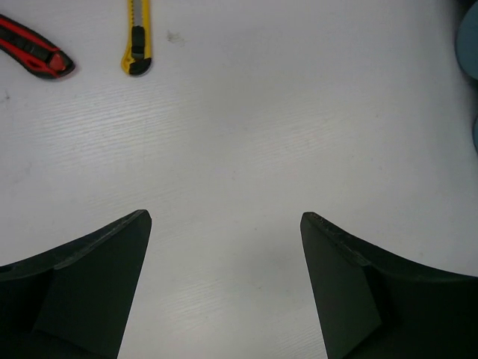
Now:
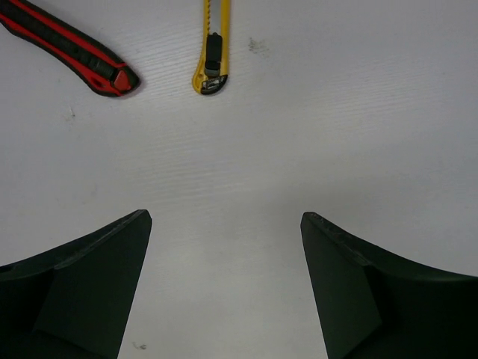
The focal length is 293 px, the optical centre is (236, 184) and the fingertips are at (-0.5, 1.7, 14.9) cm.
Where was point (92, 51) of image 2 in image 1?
[28, 37]
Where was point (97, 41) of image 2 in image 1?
[32, 30]
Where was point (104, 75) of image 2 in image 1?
[39, 57]
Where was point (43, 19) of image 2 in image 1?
out of view
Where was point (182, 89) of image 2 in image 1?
[112, 71]
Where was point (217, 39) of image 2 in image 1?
[141, 30]
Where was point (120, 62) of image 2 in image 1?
[54, 47]
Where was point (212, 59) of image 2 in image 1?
[137, 45]
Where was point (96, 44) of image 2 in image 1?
[31, 32]
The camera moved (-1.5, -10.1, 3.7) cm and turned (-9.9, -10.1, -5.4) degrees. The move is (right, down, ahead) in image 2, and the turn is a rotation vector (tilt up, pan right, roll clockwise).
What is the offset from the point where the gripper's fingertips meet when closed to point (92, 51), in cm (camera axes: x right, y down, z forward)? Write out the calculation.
Same point in image 1: (28, 37)
Lens distortion: small
Corrected for the turn = (28, 37) rotated by (9.9, 10.1, 5.4) degrees = (97, -31)
Disparity in y = -31 - 51 = -82 px
Pixels from centre = -31 - 184 = -215 px
Depth = (focal length * move down - pixels from centre * move ahead) / disparity = (293 * (-10.1) - (-215) * 3.7) / (-82) = (-2959.3 - (-795.5)) / (-82) = -2163.8 / (-82) = 26.4 cm
Right of the camera ≈ -13.0 cm
Down from the camera ≈ -12.1 cm
From the fingertips = (right, down, depth) - fingertips = (-13.0, -12.1, 26.4) - (-0.5, 1.7, 14.9) = (-12.5, -13.8, 11.5) cm
Between the fingers? no
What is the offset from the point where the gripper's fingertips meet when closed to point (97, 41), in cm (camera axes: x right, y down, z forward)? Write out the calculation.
Same point in image 1: (32, 30)
Lens distortion: small
Corrected for the turn = (32, 30) rotated by (9.9, 10.1, 5.4) degrees = (100, -39)
Disparity in y = -39 - 41 = -80 px
Pixels from centre = -39 - 184 = -223 px
Depth = (focal length * move down - pixels from centre * move ahead) / disparity = (293 * (-10.1) - (-223) * 3.7) / (-80) = (-2959.3 - (-825.1)) / (-80) = -2134.2 / (-80) = 26.7 cm
Right of the camera ≈ -12.9 cm
Down from the camera ≈ -13.2 cm
From the fingertips = (right, down, depth) - fingertips = (-12.9, -13.2, 26.7) - (-0.5, 1.7, 14.9) = (-12.4, -14.9, 11.8) cm
Between the fingers? no
